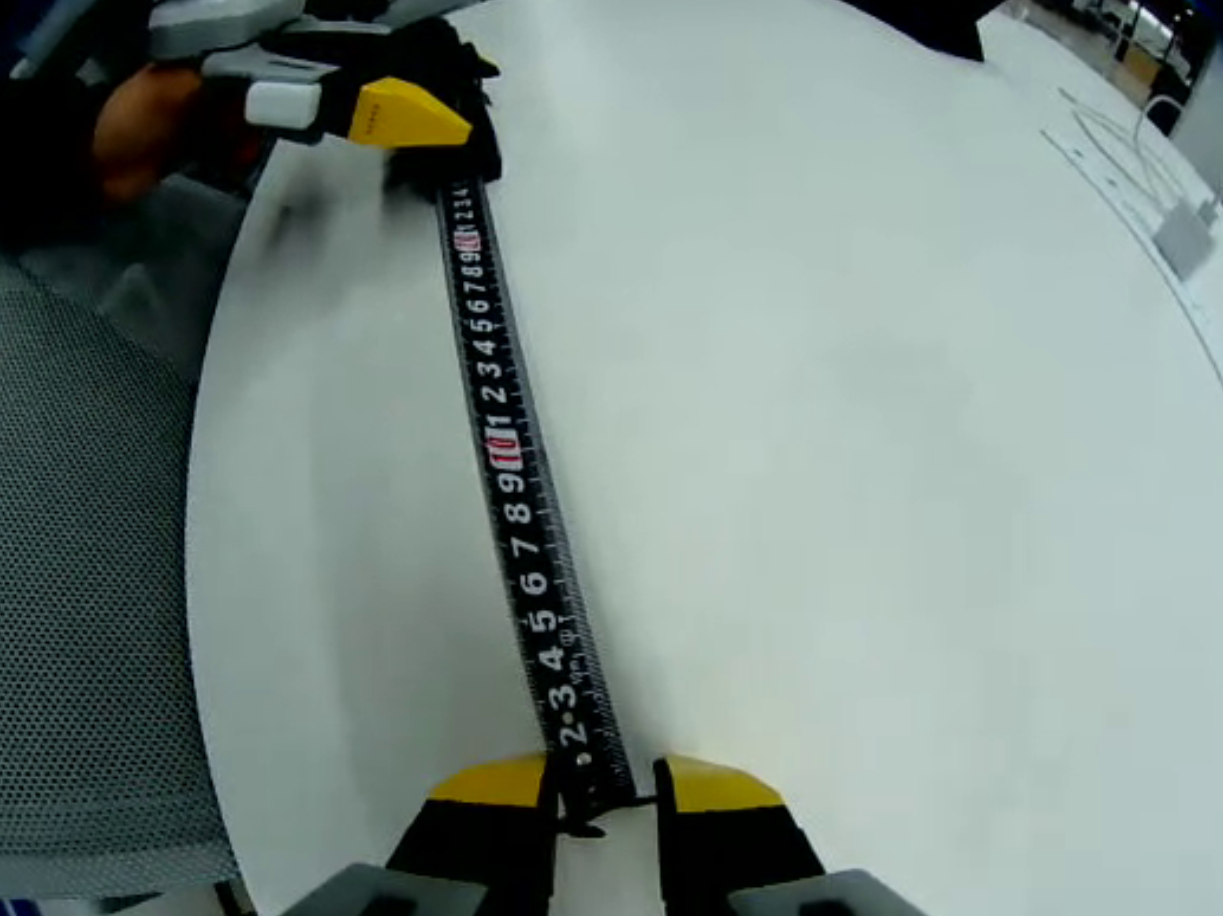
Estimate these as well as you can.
For the black white-numbered steel blade, the width is 0.7 in.
